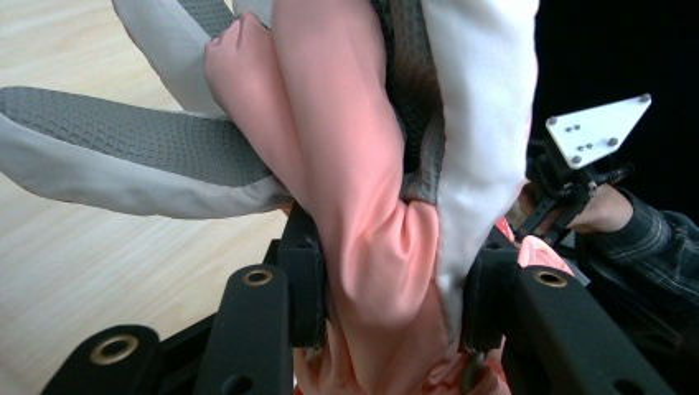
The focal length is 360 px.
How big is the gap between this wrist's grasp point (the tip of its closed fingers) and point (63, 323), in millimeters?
232

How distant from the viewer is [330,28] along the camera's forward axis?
67 mm

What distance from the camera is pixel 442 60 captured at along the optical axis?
0.200ft

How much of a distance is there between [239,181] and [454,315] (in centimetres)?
5.9

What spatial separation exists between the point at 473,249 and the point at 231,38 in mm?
68

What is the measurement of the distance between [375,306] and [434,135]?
0.037m

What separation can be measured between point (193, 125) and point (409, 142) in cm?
5.4

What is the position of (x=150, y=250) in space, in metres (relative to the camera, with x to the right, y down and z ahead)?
(-0.147, 0.039, 0.264)

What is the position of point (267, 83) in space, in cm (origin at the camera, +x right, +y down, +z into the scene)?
(-1.7, -2.4, 7.5)

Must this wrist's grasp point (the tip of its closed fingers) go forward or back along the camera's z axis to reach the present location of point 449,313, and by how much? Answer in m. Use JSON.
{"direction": "back", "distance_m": 0.037}

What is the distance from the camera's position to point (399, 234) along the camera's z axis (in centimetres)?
7.1

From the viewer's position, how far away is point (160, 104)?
0.321 m

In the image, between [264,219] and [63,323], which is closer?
[63,323]

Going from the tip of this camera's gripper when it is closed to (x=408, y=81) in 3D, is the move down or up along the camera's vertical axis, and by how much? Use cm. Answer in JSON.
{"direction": "up", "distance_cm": 3.2}

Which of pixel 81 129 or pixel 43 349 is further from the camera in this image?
pixel 43 349

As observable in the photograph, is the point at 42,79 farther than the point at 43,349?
Yes

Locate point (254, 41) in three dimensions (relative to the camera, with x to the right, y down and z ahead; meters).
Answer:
(-0.020, -0.033, 0.075)

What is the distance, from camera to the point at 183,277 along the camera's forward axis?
26.6 centimetres

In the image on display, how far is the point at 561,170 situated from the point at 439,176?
312 millimetres

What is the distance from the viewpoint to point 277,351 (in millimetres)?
51

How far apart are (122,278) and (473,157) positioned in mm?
265

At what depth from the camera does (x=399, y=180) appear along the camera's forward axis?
74mm

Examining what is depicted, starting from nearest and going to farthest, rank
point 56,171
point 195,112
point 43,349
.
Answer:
point 56,171
point 195,112
point 43,349

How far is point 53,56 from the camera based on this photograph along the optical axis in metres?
0.296

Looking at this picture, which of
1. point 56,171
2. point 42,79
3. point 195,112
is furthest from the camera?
point 42,79

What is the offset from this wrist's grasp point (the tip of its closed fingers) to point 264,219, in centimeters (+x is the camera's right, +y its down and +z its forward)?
(-8.4, 1.2, 20.1)

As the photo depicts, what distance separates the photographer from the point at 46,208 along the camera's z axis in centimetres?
24.7
